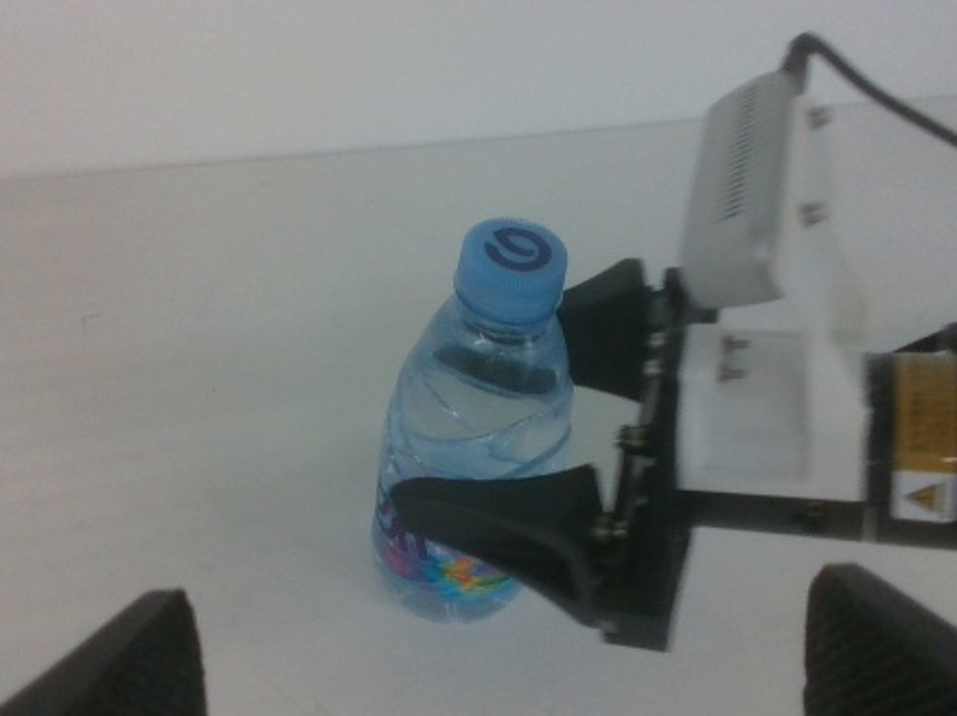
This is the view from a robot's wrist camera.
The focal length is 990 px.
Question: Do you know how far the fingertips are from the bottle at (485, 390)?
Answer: 18.1 centimeters

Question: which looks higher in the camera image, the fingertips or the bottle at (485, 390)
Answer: the bottle at (485, 390)

